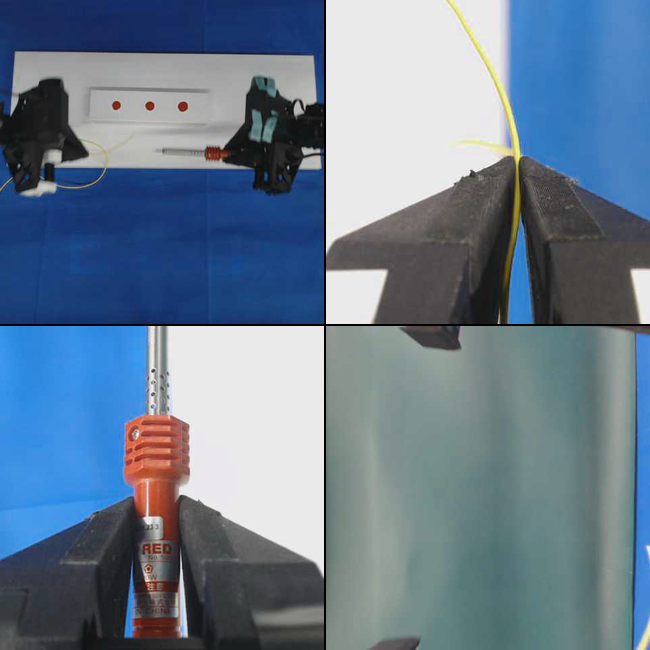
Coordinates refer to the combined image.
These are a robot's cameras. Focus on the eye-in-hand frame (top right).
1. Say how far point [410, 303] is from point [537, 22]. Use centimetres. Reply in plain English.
Estimated: 24.4 cm.
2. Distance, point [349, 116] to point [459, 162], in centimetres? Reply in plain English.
Just about 6.0 cm.
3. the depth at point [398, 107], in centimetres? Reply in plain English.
Close to 27.1 cm.
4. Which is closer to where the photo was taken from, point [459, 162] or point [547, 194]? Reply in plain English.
The nearer one is point [547, 194].
